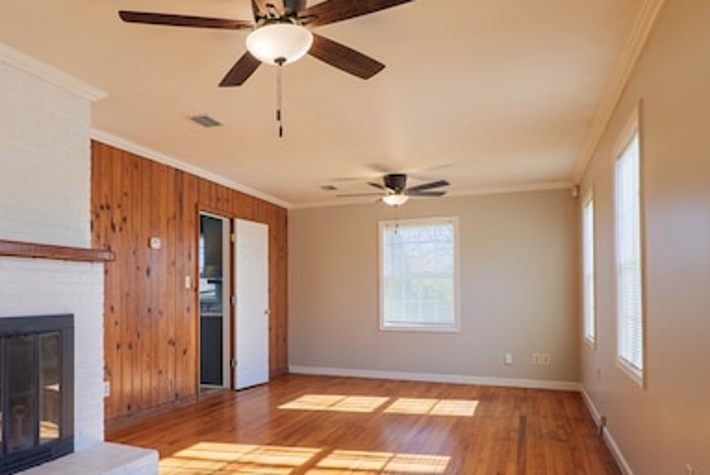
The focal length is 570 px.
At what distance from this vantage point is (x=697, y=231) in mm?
2287

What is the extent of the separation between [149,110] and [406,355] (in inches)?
191

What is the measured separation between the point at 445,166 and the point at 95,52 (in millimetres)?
3834

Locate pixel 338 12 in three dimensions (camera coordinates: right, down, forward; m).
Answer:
(-0.08, -0.85, 2.29)

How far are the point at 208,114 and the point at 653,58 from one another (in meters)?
2.65

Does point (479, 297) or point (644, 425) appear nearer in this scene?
point (644, 425)

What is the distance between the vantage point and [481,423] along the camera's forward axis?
512cm

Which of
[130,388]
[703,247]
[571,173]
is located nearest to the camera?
[703,247]

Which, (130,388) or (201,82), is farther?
(130,388)

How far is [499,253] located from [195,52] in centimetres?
516

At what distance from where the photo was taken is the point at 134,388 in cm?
473

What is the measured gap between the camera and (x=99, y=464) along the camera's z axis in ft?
9.33

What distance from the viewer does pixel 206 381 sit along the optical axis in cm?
663

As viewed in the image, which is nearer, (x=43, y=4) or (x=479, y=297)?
(x=43, y=4)

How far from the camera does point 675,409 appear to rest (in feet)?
8.48

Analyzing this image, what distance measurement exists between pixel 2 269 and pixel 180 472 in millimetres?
1677

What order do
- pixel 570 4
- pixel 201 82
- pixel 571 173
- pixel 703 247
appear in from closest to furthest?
1. pixel 703 247
2. pixel 570 4
3. pixel 201 82
4. pixel 571 173

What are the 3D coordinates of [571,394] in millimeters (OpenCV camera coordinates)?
(2390, 1793, 6788)

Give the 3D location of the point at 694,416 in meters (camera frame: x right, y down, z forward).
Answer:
(1.25, 0.68, 2.33)

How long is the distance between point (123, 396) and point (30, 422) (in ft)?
6.09

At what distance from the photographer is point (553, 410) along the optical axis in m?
5.79

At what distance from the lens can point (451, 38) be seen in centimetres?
316

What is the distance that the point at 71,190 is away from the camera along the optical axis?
3311 millimetres
